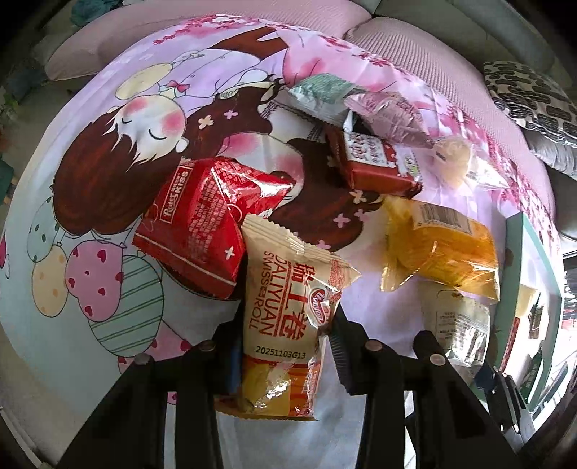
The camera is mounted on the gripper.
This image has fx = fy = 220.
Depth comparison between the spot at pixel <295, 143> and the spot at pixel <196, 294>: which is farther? the spot at pixel <295, 143>
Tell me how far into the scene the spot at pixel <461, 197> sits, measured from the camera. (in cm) 17.2 centimetres
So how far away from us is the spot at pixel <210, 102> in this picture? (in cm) 15.3 centimetres
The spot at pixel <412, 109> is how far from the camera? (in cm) 12.0 centimetres
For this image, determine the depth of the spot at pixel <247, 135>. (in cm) 15.4 centimetres
